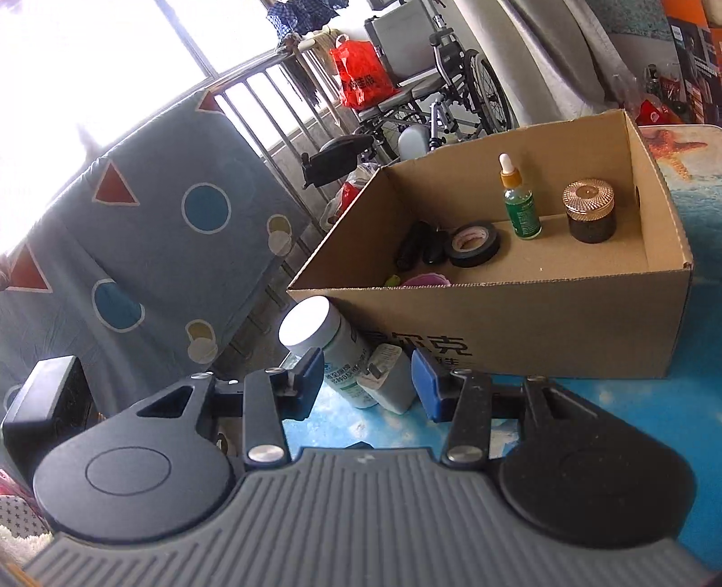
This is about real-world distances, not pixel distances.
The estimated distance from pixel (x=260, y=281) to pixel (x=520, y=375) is 1343 millimeters.
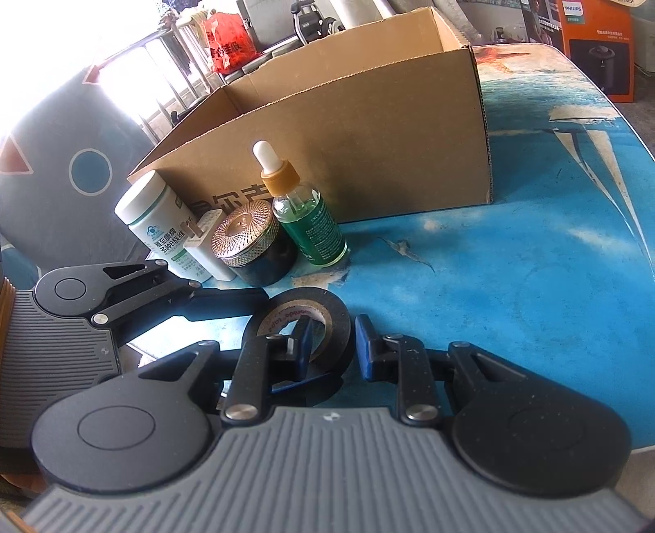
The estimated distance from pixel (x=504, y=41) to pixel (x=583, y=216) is 1872 millimeters.
